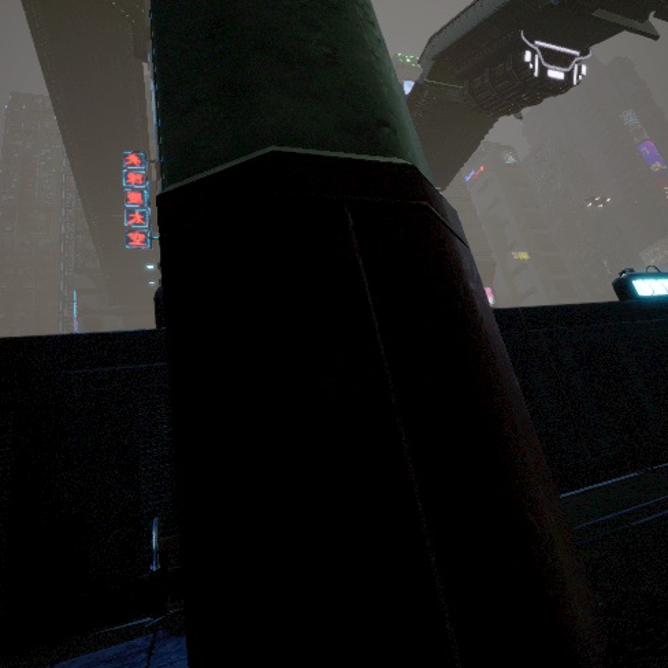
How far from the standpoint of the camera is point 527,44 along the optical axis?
1589cm

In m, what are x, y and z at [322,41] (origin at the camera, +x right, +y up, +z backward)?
(-0.03, 0.81, -1.20)

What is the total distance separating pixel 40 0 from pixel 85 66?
4.00 meters

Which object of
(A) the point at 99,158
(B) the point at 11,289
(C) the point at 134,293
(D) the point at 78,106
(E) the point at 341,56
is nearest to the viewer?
(E) the point at 341,56

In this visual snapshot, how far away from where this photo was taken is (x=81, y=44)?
2740 cm

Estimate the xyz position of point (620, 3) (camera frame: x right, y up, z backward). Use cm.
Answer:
(1007, 1154, -1452)

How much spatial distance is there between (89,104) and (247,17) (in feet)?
123

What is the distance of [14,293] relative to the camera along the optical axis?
8106 centimetres

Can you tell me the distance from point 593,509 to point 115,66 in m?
35.7

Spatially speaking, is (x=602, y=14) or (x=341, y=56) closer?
(x=341, y=56)

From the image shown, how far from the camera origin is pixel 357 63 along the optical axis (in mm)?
1208

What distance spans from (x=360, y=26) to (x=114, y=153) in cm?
4041

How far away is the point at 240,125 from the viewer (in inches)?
40.9

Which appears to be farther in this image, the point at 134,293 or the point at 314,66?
the point at 134,293

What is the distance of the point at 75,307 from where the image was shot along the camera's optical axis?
54.6 m

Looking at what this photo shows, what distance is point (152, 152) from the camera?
6972 centimetres

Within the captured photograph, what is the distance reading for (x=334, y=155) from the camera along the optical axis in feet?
3.29

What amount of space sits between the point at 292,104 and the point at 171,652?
202 cm

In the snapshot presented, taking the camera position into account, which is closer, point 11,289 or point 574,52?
point 574,52

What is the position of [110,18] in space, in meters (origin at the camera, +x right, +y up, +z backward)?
(-12.99, 18.55, -26.29)

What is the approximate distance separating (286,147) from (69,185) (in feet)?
271

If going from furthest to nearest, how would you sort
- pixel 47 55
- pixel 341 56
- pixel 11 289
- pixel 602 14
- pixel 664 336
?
1. pixel 11 289
2. pixel 47 55
3. pixel 602 14
4. pixel 664 336
5. pixel 341 56

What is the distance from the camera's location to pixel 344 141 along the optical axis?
107 cm
